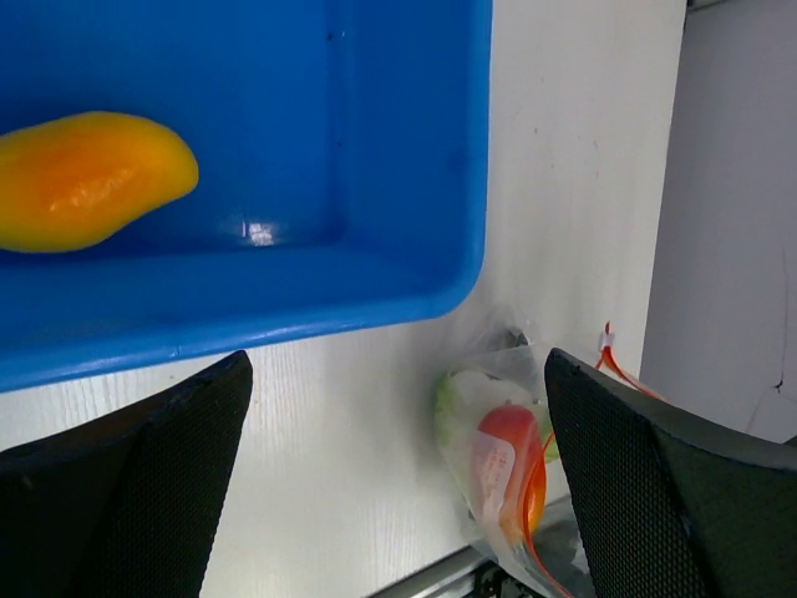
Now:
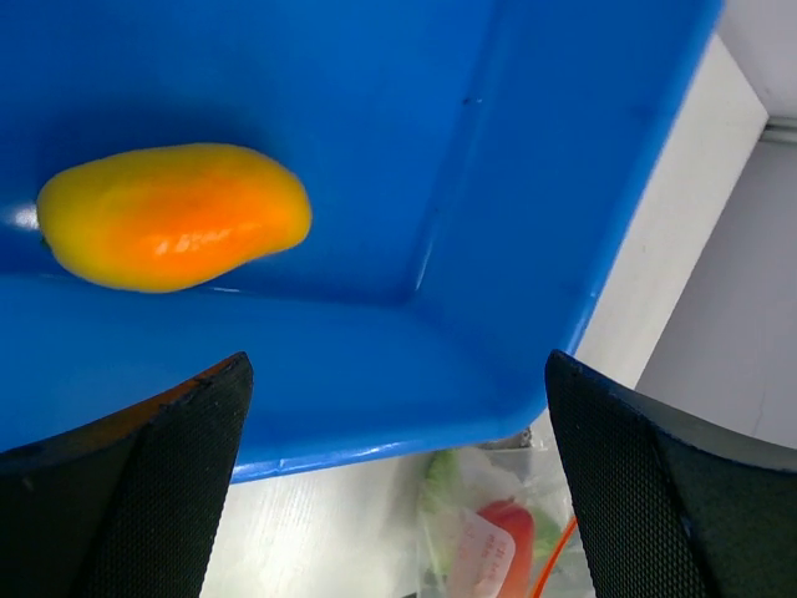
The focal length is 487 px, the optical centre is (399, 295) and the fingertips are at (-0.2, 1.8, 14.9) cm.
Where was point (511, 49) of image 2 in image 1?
out of view
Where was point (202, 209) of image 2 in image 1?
[77, 167]
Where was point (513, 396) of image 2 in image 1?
[440, 279]
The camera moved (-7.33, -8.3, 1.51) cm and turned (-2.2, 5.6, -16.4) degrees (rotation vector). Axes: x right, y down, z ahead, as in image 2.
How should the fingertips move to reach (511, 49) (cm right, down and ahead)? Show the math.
Match in image 1: out of view, so can't triangulate
Estimated depth ≈ 30.8 cm
Right of the camera = (x - centre x) · depth / focal length = (511 - 399) · 30.8 / 487 = 7.1 cm
Down from the camera = (y - centre y) · depth / focal length = (49 - 295) · 30.8 / 487 = -15.6 cm
Offset = (right, down, depth) - fingertips = (7.1, -15.6, 30.8) - (-0.2, 1.8, 14.9) = (7.3, -17.4, 15.9) cm
If I closed now, would that point be between the fingertips? no
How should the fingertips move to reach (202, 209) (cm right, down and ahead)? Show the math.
Match in image 1: (77, 167)
Lens distortion: small
Without the rotation = (77, 167) rotated by (2.2, -5.6, 16.4) degrees = (57, 37)
Shift in y = 37 - 209 = -172 px
Pixels from centre = 37 - 295 = -258 px
Depth = (focal length · move down - pixels from centre · move ahead) / shift = (487 · (-8.3) - (-258) · 1.51) / (-172) = (-4042.1 - (-389.58)) / (-172) = -3652.52 / (-172) = 21.2 cm
Right of the camera = (x - centre x) · depth / focal length = (202 - 399) · 21.2 / 487 = -8.6 cm
Down from the camera = (y - centre y) · depth / focal length = (209 - 295) · 21.2 / 487 = -3.7 cm
Offset = (right, down, depth) - fingertips = (-8.6, -3.7, 21.2) - (-0.2, 1.8, 14.9) = (-8.4, -5.5, 6.3) cm
If I closed now, would that point be between the fingertips? no
